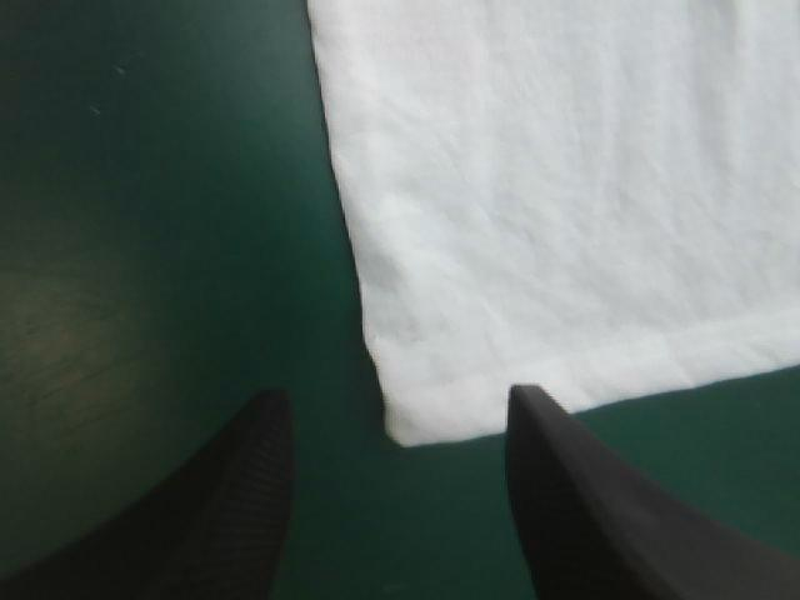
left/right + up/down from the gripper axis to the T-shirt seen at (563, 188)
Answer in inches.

right: 2.0 inches and up: 1.1 inches

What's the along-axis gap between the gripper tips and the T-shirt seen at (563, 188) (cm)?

8.9 centimetres

